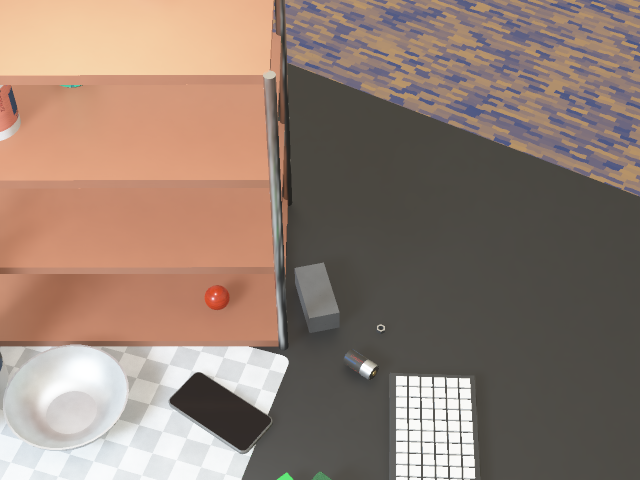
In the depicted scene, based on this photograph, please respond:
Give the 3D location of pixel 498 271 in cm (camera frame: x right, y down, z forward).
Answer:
(29.5, 5.2, 181.7)

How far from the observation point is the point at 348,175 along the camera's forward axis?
1.97m

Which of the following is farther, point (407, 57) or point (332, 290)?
point (407, 57)

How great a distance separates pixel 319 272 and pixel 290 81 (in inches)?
20.43

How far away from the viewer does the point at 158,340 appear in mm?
1708

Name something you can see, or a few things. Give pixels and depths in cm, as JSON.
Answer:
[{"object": "block", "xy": [317, 297], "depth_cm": 173.4}, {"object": "bowl", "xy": [65, 397], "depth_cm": 165.3}]

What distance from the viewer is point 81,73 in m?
1.31

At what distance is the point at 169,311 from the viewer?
1745mm

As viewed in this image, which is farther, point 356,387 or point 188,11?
point 356,387

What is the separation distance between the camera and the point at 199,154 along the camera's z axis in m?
1.47

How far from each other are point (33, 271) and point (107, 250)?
0.11 meters

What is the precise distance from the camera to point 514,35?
10.711ft

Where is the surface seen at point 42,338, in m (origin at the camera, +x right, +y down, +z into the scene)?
(-0.432, 0.153, 1.712)

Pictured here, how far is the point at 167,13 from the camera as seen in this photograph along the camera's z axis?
1.39 metres

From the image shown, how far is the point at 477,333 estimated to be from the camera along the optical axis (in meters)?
1.73

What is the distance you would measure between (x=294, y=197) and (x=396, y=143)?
9.05 inches

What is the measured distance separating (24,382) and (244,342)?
0.34 metres

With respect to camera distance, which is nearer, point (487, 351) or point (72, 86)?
point (72, 86)
